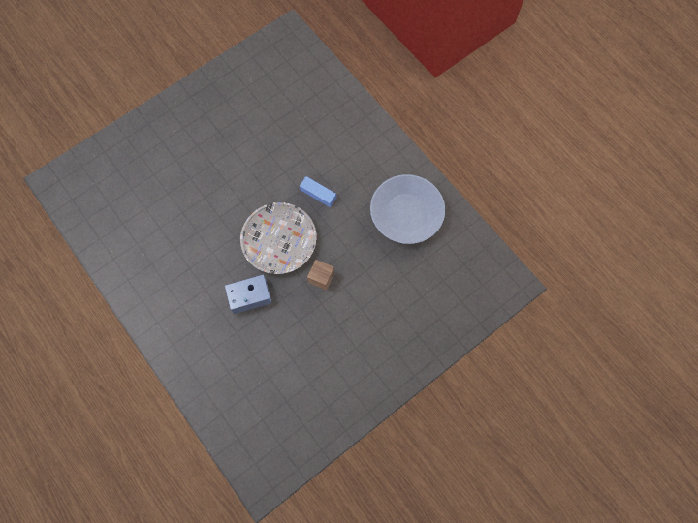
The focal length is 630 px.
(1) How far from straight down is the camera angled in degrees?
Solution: 18
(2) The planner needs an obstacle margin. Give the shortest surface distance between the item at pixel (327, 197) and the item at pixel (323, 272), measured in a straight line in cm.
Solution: 12.0
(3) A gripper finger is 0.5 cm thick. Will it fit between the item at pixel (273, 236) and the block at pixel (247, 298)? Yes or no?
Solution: yes
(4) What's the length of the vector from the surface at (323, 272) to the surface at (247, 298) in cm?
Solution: 14.3
